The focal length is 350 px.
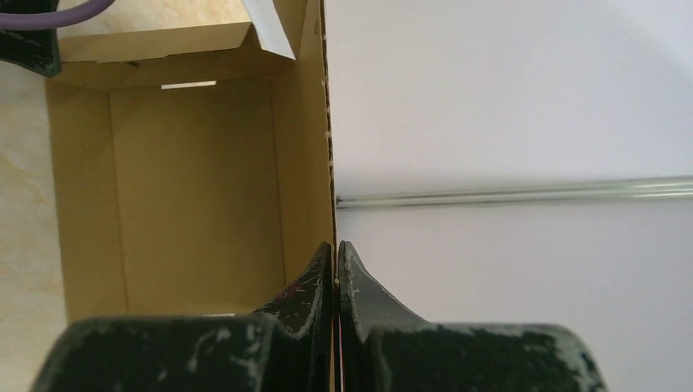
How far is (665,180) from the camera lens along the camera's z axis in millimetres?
683

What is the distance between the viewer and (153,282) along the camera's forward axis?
380 mm

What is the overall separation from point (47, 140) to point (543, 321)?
75.4 centimetres

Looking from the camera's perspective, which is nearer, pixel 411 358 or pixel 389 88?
pixel 411 358

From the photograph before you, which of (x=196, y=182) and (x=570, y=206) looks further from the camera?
(x=570, y=206)

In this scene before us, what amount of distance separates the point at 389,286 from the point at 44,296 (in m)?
0.594

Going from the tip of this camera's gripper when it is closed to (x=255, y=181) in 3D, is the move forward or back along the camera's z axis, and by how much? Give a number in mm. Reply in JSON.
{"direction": "forward", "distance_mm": 234}

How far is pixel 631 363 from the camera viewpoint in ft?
1.797

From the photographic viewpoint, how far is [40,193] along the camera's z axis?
32.1 centimetres

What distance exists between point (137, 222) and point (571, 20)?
66.5 centimetres

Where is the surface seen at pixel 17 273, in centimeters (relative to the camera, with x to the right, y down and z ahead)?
(-28.5, 6.5, 30.3)

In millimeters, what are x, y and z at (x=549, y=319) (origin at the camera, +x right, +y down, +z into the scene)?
(364, 218, 627)

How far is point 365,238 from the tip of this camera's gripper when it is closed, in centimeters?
74.0

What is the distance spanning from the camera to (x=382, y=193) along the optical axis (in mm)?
933

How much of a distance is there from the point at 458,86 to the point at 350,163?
322 mm

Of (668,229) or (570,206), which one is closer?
(668,229)

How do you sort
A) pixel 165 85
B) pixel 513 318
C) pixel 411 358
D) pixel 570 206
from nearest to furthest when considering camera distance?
pixel 411 358 < pixel 165 85 < pixel 513 318 < pixel 570 206

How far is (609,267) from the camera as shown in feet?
2.149

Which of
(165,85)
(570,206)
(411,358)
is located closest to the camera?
(411,358)

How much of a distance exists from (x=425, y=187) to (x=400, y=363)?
0.873m

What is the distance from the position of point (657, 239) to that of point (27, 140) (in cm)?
95.1

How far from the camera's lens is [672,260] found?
628 millimetres

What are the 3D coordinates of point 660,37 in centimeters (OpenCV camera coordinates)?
(47.4, -24.2, 52.8)

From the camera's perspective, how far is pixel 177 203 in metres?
0.385

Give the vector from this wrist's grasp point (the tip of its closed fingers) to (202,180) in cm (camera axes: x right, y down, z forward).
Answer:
(-15.3, -4.0, 23.4)

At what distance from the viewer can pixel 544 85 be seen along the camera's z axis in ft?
2.036

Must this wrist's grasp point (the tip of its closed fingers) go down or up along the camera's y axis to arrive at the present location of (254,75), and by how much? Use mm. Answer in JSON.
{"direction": "up", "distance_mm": 148}
